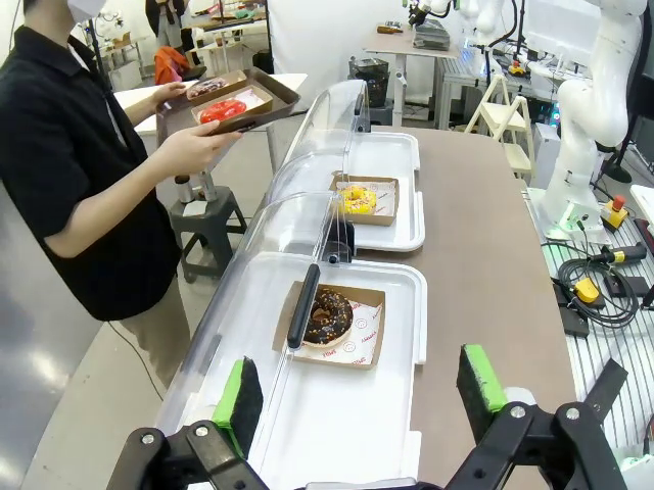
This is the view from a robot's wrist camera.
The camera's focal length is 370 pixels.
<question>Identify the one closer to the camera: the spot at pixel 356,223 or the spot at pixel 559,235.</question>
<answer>The spot at pixel 356,223.</answer>
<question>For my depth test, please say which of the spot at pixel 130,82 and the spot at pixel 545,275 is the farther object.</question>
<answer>The spot at pixel 130,82.</answer>
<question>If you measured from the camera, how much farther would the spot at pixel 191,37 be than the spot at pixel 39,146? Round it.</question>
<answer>120 inches.</answer>
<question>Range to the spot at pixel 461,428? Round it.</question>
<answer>17 inches.</answer>
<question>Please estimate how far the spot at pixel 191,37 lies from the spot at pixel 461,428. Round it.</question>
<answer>169 inches.</answer>
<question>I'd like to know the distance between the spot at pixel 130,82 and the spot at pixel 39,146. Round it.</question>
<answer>180 inches.</answer>
